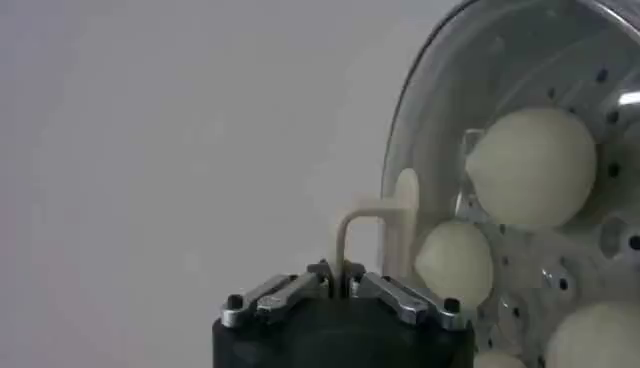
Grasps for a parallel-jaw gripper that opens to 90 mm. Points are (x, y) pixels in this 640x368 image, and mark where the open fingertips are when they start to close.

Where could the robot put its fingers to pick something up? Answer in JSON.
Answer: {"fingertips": [[533, 101], [533, 239]]}

